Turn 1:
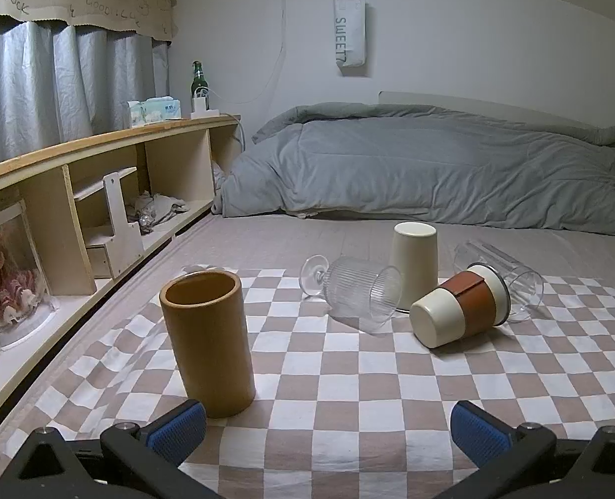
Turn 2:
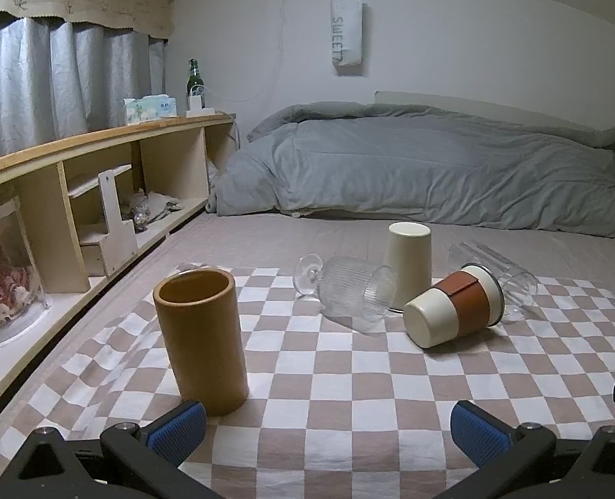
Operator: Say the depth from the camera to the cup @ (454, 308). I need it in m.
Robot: 0.367 m
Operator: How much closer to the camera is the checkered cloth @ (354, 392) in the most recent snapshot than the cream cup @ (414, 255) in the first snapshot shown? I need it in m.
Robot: 0.117 m
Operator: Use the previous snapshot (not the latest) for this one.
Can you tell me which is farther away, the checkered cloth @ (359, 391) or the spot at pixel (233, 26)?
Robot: The spot at pixel (233, 26)
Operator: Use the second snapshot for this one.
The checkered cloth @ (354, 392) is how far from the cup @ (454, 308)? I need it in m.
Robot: 0.139 m
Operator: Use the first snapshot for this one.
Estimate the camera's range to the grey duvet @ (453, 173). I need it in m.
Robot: 1.065 m
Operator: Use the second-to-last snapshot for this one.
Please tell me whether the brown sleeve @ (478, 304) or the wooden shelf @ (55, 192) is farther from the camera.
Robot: The wooden shelf
